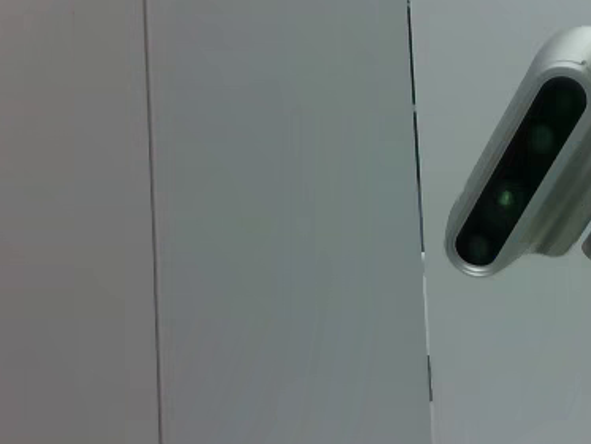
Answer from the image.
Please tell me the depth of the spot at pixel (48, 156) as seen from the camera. approximately 53.0 cm
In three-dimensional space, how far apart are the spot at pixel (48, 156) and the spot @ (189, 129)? approximately 12.9 cm
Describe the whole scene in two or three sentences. Plain, pale grey panels fill most of the view, separated by two thin, nearly vertical seams. On the right, a silver device with rounded ends and a dark front containing round lens-like spots sits at an angle, partly cut off by the edge of the photo.
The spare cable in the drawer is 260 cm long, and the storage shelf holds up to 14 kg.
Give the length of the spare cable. 260 cm
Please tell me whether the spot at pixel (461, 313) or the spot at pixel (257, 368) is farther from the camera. the spot at pixel (461, 313)
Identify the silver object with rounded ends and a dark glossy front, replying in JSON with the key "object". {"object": "camera or sensor module"}
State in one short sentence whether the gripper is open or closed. The gripper's fingers can't be seen clearly enough to tell whether it is open or closed.
